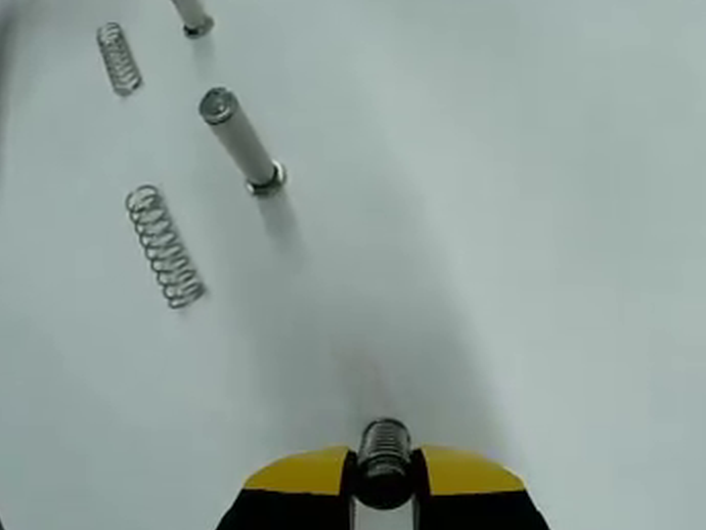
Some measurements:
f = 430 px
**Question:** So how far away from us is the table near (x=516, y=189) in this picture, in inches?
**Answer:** Approx. 6.4 in.

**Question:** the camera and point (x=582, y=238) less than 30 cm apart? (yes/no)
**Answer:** Yes.

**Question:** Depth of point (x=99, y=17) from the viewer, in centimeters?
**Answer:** Approx. 20.8 cm.

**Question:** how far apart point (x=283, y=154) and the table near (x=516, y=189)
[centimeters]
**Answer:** Approx. 9.6 cm.

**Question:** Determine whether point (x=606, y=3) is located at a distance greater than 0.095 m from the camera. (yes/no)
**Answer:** Yes.

